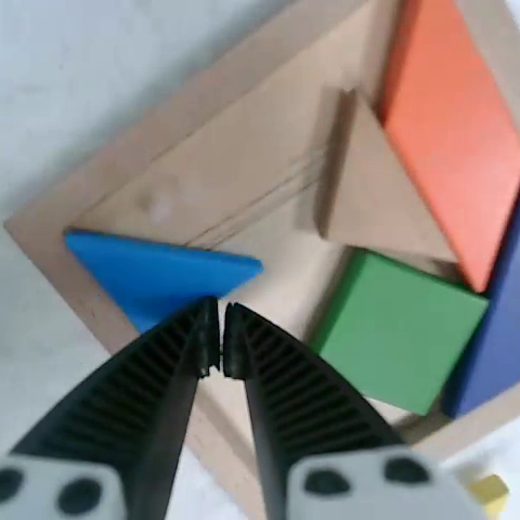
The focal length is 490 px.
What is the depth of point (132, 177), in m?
0.12
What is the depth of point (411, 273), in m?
0.12
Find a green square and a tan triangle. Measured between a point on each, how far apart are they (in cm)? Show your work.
Green square: pixel (395, 329), depth ~ 12.6 cm
Tan triangle: pixel (374, 208), depth ~ 11.9 cm
Gap across the image ~ 3.1 cm
Depth gap = 12.6 - 11.9 = 0.7 cm
Distance = sqrt(gap across the image**2 + depth gap**2) = sqrt(3.1**2 + 0.7**2) = 3.2 cm
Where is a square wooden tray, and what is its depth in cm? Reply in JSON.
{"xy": [220, 167], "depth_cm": 12.1}
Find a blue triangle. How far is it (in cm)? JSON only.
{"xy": [153, 281], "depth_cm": 12.5}
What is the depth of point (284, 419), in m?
0.09
